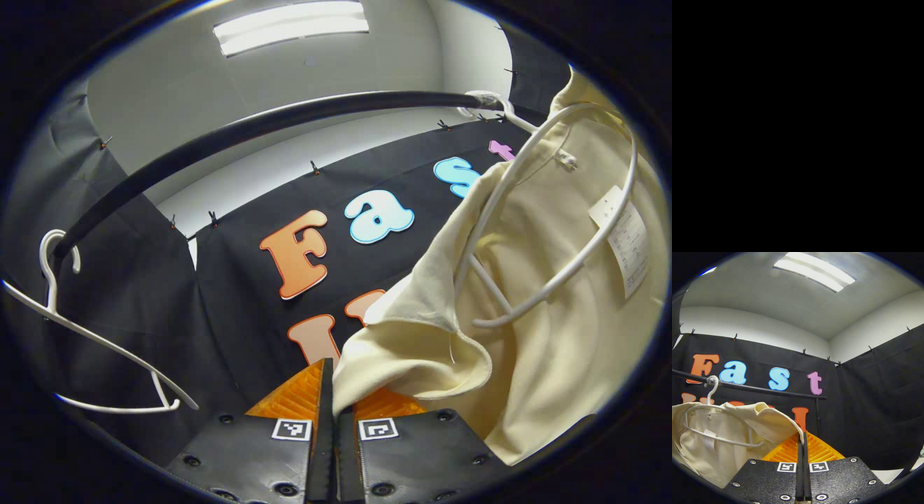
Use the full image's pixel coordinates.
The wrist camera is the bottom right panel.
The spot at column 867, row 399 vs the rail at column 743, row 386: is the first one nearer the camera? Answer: no
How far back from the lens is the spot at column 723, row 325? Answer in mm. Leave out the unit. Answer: 1446
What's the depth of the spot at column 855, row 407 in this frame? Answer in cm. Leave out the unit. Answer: 121.8
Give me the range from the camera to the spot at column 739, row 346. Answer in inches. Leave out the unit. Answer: 41.5
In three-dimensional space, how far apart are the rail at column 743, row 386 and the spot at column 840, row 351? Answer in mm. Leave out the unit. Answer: 2350
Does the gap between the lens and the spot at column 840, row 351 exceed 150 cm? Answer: yes
